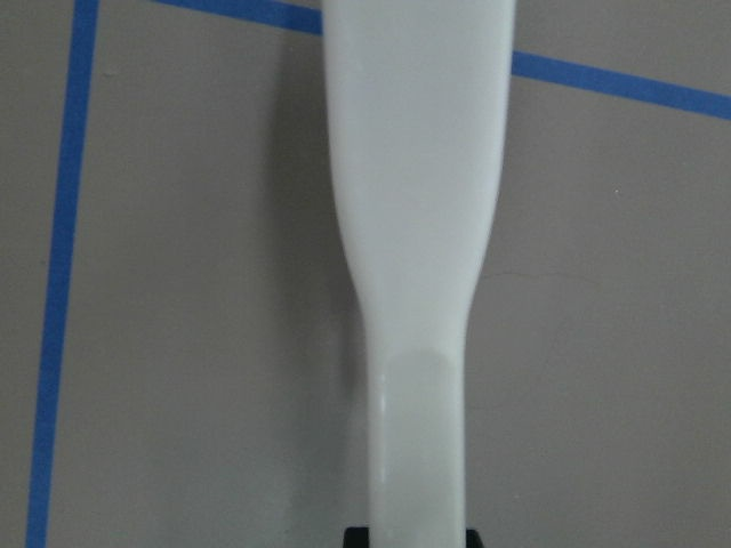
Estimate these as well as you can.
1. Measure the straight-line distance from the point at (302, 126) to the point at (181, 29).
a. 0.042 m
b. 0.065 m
b.
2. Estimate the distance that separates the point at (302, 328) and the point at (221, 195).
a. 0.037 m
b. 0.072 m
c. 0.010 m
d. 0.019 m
b.
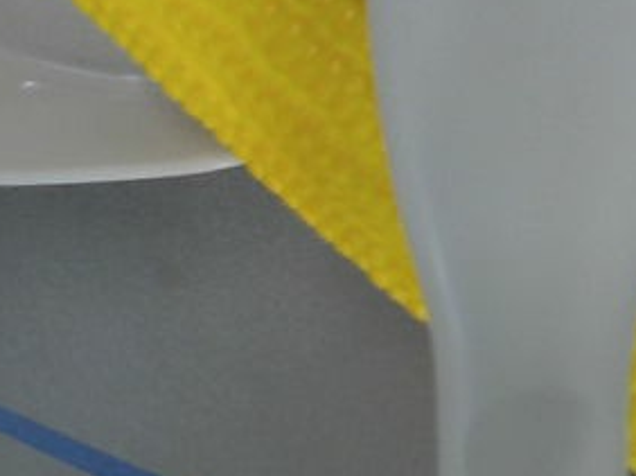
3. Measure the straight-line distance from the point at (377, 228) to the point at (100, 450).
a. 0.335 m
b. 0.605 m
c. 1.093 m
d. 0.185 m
d.
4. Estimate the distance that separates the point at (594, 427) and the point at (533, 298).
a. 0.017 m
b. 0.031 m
a.
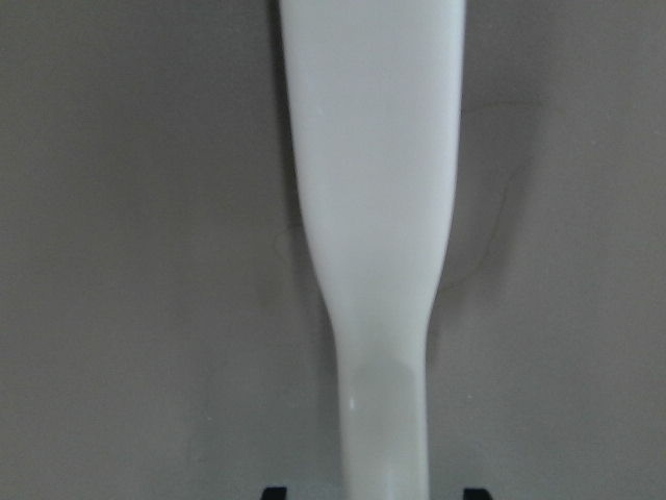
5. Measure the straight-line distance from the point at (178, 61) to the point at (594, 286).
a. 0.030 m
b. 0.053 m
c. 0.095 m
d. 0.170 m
d.
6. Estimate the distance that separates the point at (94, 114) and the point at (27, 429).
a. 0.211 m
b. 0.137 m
b.
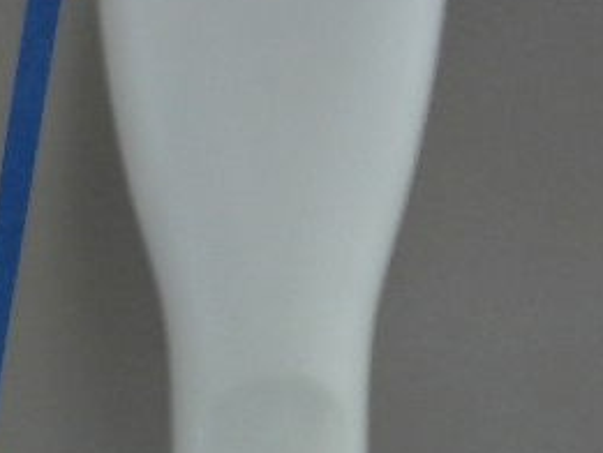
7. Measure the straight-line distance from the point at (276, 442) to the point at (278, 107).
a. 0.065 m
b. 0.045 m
b.
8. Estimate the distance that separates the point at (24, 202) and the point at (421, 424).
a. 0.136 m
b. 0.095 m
a.
